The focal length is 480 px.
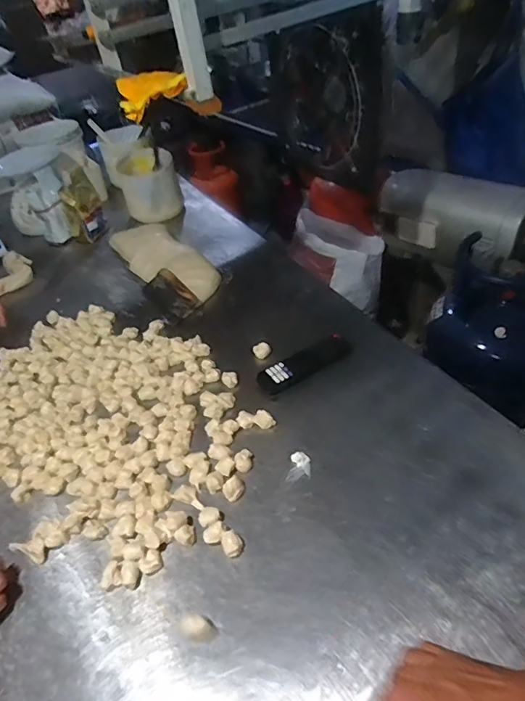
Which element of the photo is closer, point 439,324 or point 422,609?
point 422,609

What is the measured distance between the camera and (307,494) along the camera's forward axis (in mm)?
634

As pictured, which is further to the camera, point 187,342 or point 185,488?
point 187,342

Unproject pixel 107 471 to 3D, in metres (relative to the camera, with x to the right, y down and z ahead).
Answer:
(-0.225, 0.175, 0.693)

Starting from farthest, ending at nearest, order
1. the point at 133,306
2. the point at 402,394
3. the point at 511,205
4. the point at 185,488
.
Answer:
the point at 511,205
the point at 133,306
the point at 402,394
the point at 185,488

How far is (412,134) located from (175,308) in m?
0.984

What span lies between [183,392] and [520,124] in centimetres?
111.8

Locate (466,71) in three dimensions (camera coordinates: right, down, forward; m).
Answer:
(0.567, -0.775, 1.328)

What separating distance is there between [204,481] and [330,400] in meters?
0.225

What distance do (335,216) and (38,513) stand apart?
120.8cm

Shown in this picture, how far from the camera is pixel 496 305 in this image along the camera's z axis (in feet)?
3.322

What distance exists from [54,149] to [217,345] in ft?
2.896

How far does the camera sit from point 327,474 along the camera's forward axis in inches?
25.54

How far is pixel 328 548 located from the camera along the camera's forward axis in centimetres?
57.8

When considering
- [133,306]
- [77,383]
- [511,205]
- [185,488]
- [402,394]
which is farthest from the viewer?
[511,205]

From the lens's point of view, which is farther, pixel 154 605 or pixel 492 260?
pixel 492 260

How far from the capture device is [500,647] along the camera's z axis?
47.3 cm

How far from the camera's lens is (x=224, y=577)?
576 mm

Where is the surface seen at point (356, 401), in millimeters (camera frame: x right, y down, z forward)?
(143, 78, 728)

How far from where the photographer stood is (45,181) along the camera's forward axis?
1.200 metres

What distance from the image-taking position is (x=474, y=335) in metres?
1.014

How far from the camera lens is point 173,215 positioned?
4.125 feet

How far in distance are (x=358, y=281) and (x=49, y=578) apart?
1.068 metres
